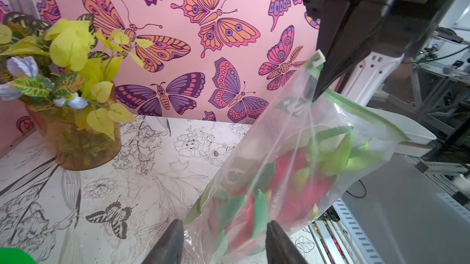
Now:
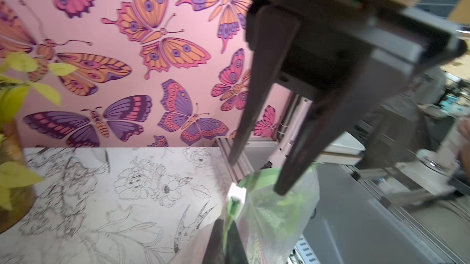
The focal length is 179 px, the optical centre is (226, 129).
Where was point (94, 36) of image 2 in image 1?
[164, 19]
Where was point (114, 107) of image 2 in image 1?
[175, 82]
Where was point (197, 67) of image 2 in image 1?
[247, 46]
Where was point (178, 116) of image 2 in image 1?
[227, 93]
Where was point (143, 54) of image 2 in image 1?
[201, 34]
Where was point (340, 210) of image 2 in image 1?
[396, 197]
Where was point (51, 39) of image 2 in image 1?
[134, 24]
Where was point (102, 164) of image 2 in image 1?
[164, 129]
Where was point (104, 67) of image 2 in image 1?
[170, 46]
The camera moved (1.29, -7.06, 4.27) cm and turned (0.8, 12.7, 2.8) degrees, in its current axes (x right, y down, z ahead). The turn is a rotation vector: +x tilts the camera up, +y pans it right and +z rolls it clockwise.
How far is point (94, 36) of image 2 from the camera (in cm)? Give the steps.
In image 1: (164, 19)
Lens distortion: small, but non-square pixels can throw off triangulation
Estimated depth ≈ 43.0 cm
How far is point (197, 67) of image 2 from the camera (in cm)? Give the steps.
In image 1: (247, 46)
Lens distortion: small, but non-square pixels can throw off triangulation
Estimated depth ≈ 54.2 cm
